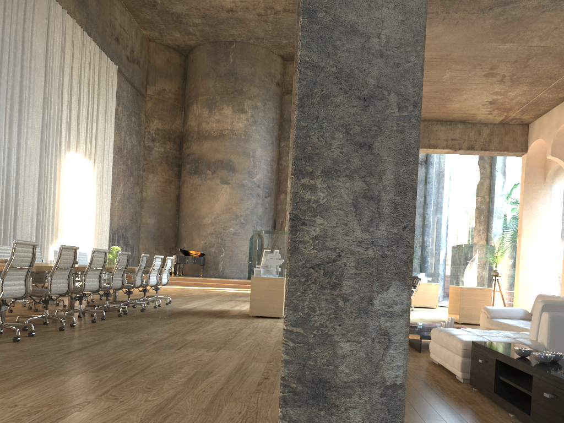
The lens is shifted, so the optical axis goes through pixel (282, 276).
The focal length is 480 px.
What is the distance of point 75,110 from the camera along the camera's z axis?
16258 millimetres

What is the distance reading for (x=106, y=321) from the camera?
269 inches

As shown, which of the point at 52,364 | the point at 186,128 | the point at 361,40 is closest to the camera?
the point at 361,40

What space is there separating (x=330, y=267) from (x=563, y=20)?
5.61 meters

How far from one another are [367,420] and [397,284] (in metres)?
0.49

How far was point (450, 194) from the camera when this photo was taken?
3790 cm

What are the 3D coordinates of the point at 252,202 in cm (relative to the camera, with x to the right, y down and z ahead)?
(-142, -360, 2335)

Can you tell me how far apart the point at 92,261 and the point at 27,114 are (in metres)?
9.40

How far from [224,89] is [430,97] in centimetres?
1684

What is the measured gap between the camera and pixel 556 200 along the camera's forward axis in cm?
2781

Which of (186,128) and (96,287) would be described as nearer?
(96,287)

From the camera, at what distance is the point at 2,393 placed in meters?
3.00

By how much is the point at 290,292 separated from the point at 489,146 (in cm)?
880

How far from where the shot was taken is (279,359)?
4.65 m

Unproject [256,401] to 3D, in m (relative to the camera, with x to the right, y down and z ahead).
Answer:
(-0.16, 0.80, 3.13)

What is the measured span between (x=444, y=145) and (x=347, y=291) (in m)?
8.45

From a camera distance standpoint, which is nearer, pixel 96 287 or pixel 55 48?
pixel 96 287

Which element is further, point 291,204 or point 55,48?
point 55,48

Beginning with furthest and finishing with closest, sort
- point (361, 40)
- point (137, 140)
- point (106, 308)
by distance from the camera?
point (137, 140) > point (106, 308) > point (361, 40)

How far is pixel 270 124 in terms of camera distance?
2385 cm

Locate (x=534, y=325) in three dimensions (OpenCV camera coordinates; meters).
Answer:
(2.17, 0.42, 4.16)

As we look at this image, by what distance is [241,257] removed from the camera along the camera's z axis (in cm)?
2320

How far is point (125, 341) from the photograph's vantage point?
5210 mm
